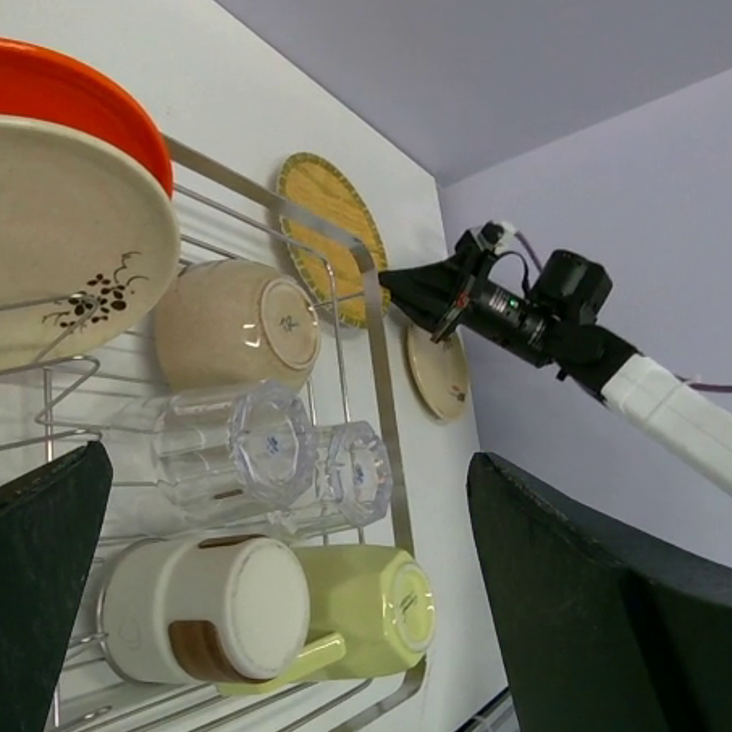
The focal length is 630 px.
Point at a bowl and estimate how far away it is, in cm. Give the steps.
Position in the image: (236, 322)
Edge pixels: (156, 326), (317, 324)
Apparent size = √((317 − 156)² + (326 − 324)²) = 161 px
Physical size ≈ 10.5 cm
Depth = focal length × physical size ÷ apparent size = 630 × 10.5 ÷ 161 = 41.1 cm
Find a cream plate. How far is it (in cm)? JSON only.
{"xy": [39, 209], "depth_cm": 24.9}
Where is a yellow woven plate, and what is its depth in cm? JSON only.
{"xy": [311, 181], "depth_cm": 60.5}
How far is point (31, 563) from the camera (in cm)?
11.0
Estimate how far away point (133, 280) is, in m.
0.300
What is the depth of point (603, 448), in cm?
80.8
